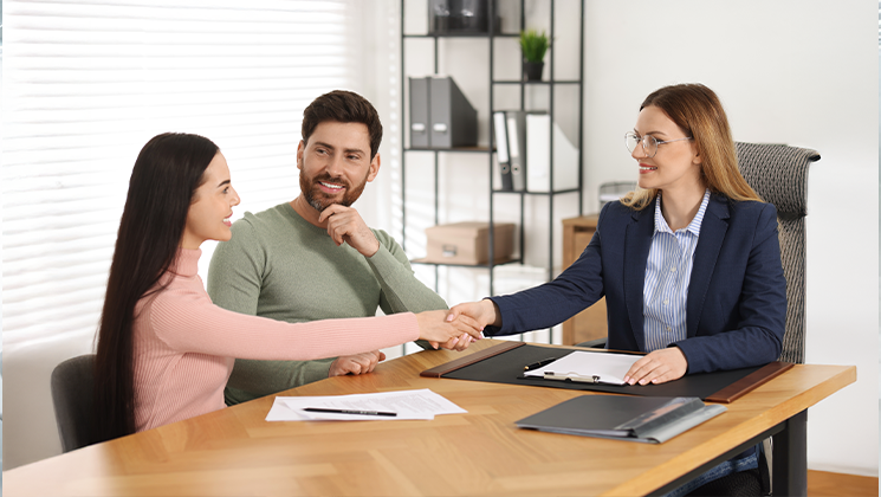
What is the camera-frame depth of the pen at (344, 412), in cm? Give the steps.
Opposite edges: (303, 409), (397, 414)
True size parallel to the image plane ≈ 21.5 cm
Apparent size = √((397 - 303)² + (414 - 409)²) = 94 px
Focal length ≈ 1830 px
Distance = focal length × true size / apparent size = 1830 × 21.5 / 94 = 418.6 cm
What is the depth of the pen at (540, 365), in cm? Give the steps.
Opposite edges: (524, 368), (557, 358)
True size parallel to the image plane ≈ 8.6 cm
Apparent size = √((557 - 524)² + (368 - 358)²) = 34 px
Distance = focal length × true size / apparent size = 1830 × 8.6 / 34 = 462.9 cm
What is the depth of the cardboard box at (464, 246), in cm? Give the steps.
Opposite edges: (426, 242), (513, 244)
True size parallel to the image plane ≈ 30.1 cm
Apparent size = √((513 - 426)² + (244 - 242)²) = 87 px
Distance = focal length × true size / apparent size = 1830 × 30.1 / 87 = 633.1 cm
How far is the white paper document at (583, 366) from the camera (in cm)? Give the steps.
Opposite edges: (523, 374), (625, 381)
True size parallel to the image plane ≈ 24.7 cm
Apparent size = √((625 - 523)² + (381 - 374)²) = 102 px
Distance = focal length × true size / apparent size = 1830 × 24.7 / 102 = 443.1 cm
